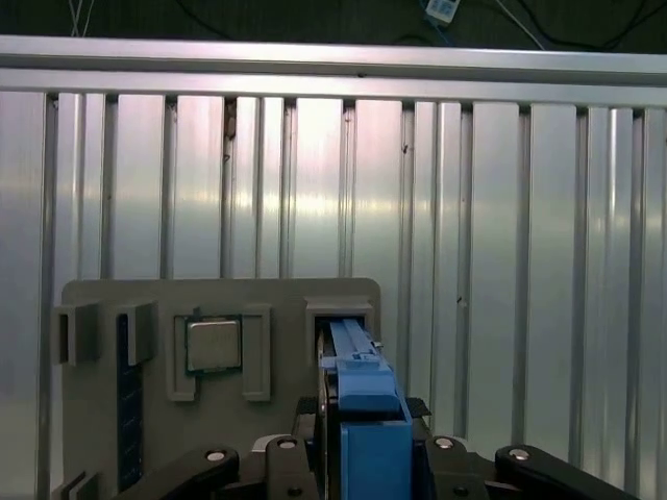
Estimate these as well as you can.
How far is it from the processor chip at pixel (213, 346) over to pixel (577, 120)?
approx. 0.288 metres
distance from camera to the processor chip at pixel (213, 346)?
approx. 0.257 metres
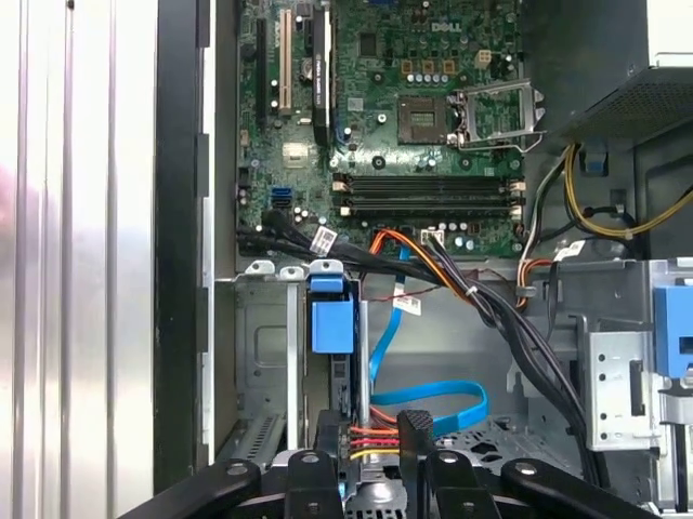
How far is it from pixel (432, 345) over to pixel (200, 252)?
approx. 0.241 metres
distance from camera to pixel (123, 458)?
approx. 0.369 metres
